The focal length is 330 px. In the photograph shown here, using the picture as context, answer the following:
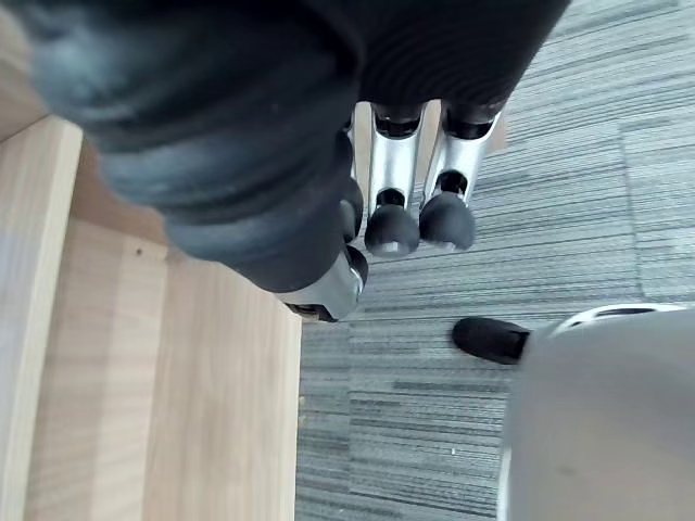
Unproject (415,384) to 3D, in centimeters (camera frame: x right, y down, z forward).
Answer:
(14.3, 20.4, 60.1)

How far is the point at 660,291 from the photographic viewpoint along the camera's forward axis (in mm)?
474

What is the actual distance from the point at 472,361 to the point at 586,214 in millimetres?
307

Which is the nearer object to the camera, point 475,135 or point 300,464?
point 475,135

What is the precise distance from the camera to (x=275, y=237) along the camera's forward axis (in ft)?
0.20

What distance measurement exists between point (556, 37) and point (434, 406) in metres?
0.73

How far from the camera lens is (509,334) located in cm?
53.1

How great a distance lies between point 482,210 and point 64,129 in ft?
2.04

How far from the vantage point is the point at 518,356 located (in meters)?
0.52

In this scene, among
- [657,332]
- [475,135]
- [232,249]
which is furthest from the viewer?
[657,332]

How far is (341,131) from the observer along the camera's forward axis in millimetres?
64

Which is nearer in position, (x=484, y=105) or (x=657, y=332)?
(x=484, y=105)

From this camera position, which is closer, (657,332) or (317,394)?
(657,332)

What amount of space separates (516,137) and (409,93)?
0.65 meters

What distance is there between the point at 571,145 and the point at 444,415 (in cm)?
51.7

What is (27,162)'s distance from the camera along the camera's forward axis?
1.198 feet

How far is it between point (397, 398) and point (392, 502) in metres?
0.17

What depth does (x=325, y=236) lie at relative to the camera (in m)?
0.07

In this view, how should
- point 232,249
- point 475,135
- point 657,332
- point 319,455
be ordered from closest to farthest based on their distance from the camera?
1. point 232,249
2. point 475,135
3. point 657,332
4. point 319,455

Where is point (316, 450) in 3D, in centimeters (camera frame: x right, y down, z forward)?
(-4.2, 35.5, 65.4)

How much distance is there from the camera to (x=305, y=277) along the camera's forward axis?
0.08 meters

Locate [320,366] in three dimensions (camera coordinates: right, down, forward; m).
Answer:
(-0.035, 0.196, 0.690)

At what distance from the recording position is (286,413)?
0.65 meters
